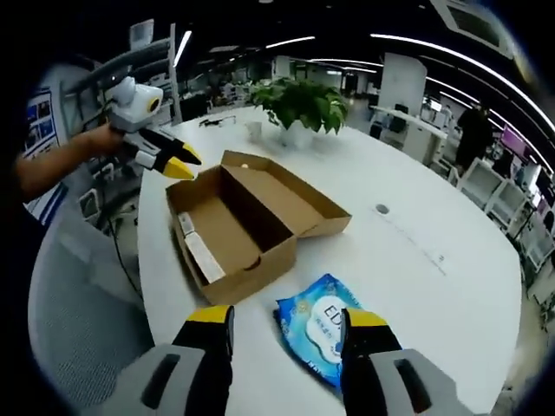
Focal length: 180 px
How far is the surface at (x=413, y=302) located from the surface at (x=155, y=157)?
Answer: They're about 497 mm apart.
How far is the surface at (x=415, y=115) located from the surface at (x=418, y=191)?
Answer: They're about 5072 mm apart.
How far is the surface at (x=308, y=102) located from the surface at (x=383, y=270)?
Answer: They're about 573 mm apart.
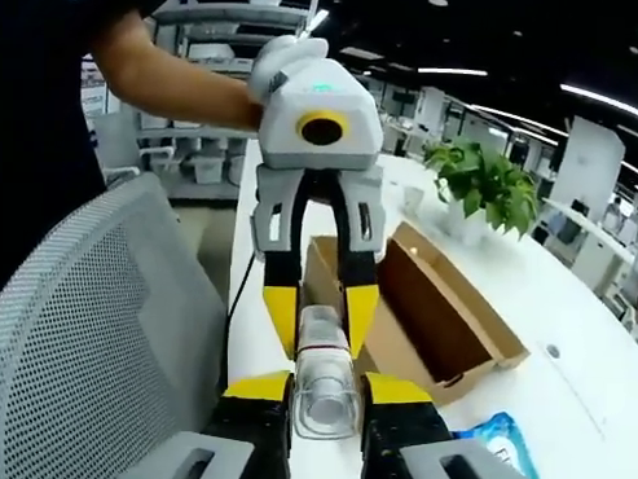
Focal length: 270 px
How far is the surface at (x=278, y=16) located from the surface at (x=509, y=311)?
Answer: They're about 2473 mm apart.
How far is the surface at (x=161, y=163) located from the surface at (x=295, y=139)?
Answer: They're about 2129 mm apart.
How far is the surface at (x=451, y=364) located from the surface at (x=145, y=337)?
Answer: They're about 361 mm apart.
